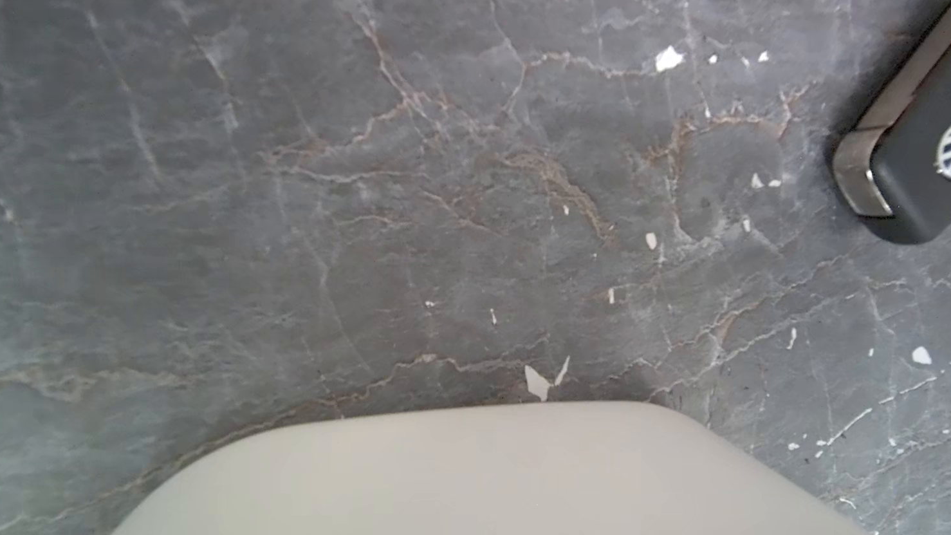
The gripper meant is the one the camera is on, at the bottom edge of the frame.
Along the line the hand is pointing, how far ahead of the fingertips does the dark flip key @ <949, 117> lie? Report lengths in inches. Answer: About 1.5 inches.
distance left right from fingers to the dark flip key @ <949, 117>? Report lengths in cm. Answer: It comes to 10.1 centimeters right.
